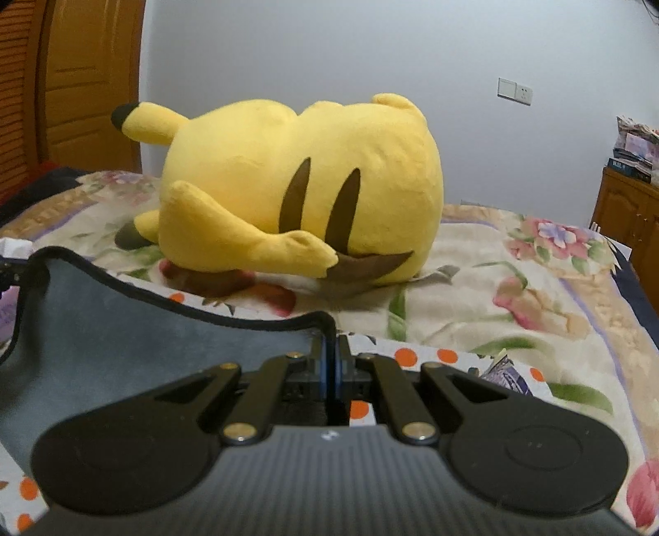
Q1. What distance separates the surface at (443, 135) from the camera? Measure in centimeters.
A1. 120.0 cm

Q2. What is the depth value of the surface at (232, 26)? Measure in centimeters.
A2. 109.8 cm

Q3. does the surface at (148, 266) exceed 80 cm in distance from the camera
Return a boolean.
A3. false

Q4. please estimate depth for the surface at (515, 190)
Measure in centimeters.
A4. 122.9 cm

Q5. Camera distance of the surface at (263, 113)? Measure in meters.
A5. 0.348 m

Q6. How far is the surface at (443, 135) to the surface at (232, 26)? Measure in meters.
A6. 1.167 m

